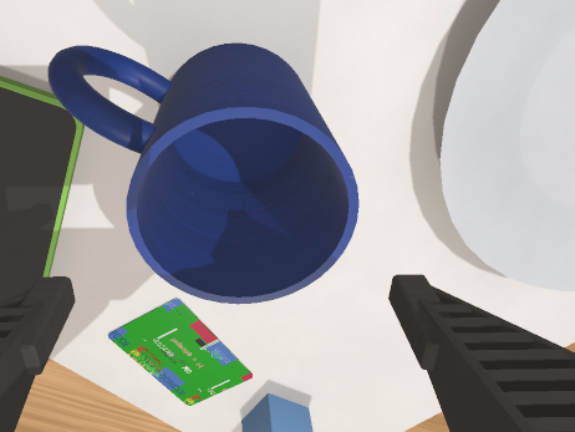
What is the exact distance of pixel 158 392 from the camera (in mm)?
294

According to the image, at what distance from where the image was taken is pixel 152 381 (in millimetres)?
288

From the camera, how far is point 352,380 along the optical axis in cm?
31.0

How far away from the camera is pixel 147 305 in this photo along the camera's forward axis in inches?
9.90

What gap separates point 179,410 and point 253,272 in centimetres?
20.2

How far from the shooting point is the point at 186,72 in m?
0.158

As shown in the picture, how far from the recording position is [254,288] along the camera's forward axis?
0.148 m

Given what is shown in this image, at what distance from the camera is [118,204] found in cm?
21.3

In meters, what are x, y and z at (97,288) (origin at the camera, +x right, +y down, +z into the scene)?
(-0.109, 0.041, 0.240)

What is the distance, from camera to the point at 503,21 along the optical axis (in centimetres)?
17.2

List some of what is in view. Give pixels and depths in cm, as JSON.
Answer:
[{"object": "mug", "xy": [225, 176], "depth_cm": 20.8}, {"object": "card", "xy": [181, 352], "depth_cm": 27.5}]

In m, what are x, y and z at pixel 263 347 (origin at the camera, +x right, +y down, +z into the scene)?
(-0.017, 0.084, 0.283)

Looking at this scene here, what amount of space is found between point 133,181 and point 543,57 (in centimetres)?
18.3
